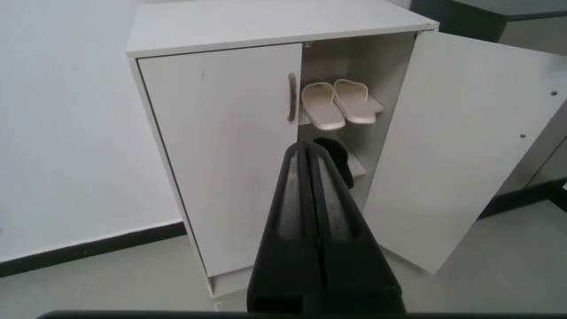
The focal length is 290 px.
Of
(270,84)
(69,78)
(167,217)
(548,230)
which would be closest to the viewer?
(270,84)

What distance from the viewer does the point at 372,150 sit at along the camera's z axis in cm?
87.1

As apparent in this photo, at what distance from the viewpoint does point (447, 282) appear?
1115mm

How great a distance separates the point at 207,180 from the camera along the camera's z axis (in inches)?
25.32

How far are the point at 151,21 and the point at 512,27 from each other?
2.555ft

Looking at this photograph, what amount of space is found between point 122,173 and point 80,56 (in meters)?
0.37

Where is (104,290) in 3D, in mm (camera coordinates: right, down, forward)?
(-625, 450, 1017)

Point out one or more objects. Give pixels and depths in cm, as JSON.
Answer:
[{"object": "black slippers", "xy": [342, 159], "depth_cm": 93.0}]

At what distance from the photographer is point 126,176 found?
3.088 feet

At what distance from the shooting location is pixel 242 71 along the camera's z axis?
51.0 centimetres

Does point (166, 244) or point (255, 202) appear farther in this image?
point (166, 244)

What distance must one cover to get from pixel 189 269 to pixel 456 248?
1.09 metres

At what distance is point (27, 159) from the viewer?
0.82 m

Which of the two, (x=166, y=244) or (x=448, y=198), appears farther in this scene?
(x=166, y=244)

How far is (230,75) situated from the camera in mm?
510

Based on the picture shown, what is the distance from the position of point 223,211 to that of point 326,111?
35.9 cm

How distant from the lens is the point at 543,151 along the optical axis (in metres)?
1.11

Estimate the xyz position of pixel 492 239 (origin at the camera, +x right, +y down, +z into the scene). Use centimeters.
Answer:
(92.1, 33.7, 125.5)
